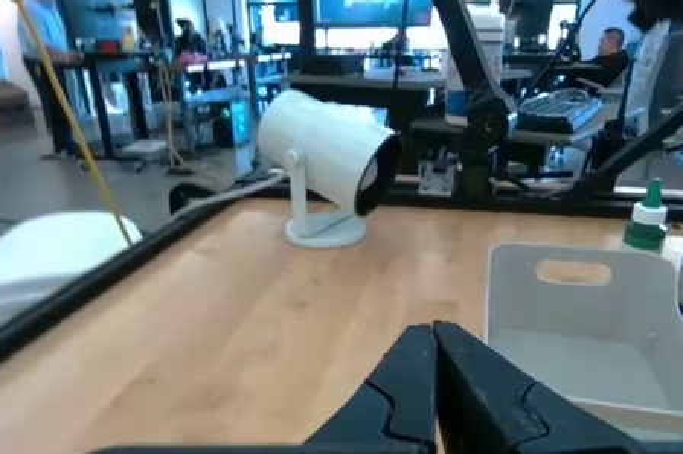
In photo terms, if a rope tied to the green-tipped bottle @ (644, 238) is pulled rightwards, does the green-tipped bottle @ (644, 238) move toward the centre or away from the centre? away from the centre
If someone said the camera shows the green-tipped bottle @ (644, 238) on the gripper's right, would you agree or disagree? agree
